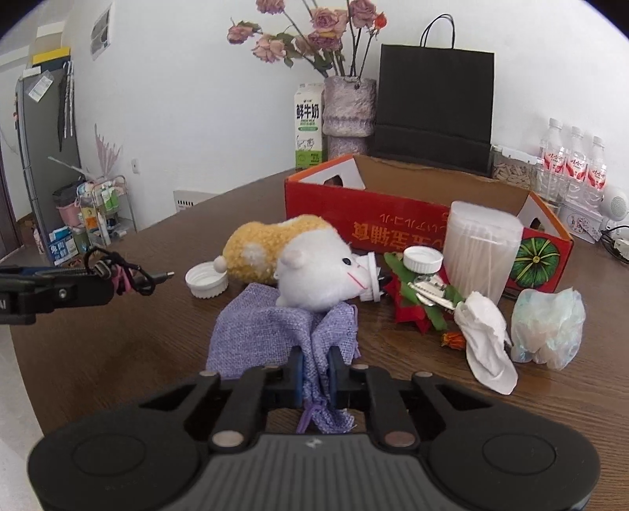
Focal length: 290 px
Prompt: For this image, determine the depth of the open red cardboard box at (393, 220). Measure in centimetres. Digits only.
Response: 30

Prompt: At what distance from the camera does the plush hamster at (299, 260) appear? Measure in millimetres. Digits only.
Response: 188

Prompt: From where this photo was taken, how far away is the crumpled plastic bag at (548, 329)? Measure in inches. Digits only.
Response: 6

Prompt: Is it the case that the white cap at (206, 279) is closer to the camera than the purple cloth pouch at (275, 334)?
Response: no

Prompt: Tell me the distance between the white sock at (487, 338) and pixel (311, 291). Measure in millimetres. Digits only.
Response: 128

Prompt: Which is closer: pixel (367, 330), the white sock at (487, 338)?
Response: white sock at (487, 338)

